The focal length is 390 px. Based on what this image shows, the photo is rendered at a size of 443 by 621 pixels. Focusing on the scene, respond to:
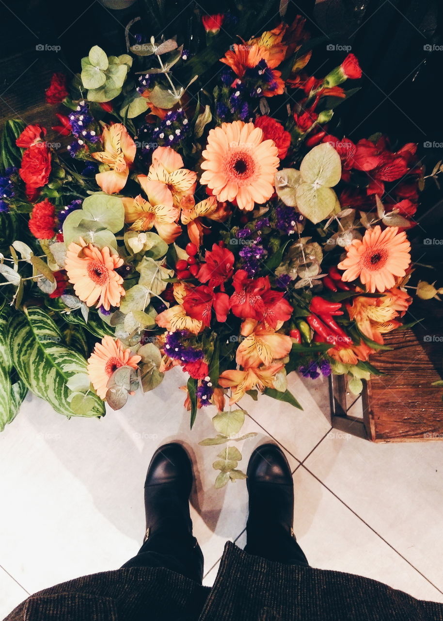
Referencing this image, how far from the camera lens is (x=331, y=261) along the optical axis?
0.78m

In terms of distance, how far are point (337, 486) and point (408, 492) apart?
0.81 ft

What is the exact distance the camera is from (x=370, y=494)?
1.38 meters

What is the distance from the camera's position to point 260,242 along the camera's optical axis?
0.71 m

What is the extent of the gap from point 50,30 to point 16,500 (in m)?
1.50

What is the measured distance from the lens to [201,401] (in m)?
0.74

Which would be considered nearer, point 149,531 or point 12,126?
point 12,126

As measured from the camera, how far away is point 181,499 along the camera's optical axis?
1319 mm

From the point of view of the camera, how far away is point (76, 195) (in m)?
0.74

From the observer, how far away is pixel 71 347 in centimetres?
94

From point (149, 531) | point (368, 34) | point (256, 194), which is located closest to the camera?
point (256, 194)

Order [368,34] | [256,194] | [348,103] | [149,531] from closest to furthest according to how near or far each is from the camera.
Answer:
[256,194], [368,34], [348,103], [149,531]

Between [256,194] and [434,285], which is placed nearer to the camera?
[256,194]

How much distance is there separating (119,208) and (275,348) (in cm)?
34

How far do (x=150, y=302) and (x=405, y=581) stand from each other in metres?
1.36

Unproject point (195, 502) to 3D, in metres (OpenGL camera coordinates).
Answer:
(-0.09, -0.69, -1.40)

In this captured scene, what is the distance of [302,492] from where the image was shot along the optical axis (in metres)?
1.39

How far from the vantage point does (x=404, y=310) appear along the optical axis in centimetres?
71

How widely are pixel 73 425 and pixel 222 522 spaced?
63 centimetres

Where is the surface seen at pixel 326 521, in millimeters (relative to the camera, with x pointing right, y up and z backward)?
(372, -745, -1377)

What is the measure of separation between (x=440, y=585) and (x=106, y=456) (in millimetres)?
1239

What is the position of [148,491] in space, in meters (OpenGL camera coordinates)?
(-0.25, -0.63, -1.35)
